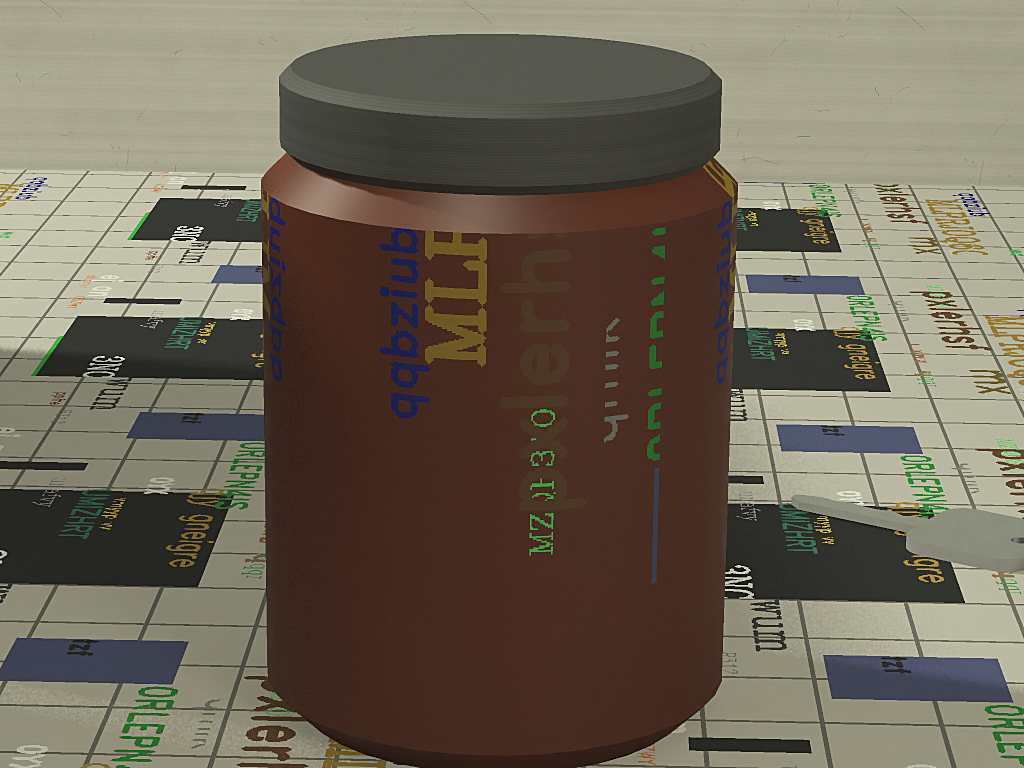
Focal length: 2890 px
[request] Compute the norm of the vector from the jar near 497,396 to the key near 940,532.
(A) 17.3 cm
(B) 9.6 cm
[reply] A
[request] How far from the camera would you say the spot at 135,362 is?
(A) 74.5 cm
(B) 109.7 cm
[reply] A
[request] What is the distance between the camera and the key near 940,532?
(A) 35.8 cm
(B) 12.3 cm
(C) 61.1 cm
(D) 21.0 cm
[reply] C
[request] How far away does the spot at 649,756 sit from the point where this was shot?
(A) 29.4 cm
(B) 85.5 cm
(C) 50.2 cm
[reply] C
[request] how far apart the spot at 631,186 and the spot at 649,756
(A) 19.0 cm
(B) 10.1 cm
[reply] B
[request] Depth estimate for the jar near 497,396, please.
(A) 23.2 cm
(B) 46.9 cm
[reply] B
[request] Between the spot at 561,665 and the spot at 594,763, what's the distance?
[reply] 2.4 cm.
